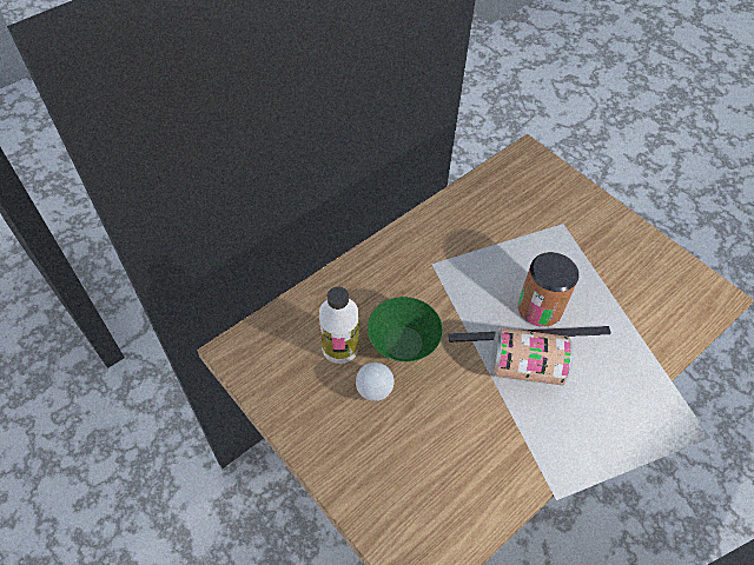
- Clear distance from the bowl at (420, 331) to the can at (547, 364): 0.081 meters
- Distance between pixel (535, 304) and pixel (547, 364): 0.108 meters
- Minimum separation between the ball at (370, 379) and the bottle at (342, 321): 0.034 meters
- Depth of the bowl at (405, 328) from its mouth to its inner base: 0.045 meters
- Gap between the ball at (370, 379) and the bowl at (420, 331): 0.012 meters
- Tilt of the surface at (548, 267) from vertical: 90°
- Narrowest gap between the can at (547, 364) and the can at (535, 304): 0.039 meters
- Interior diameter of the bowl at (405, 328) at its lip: 0.113 meters
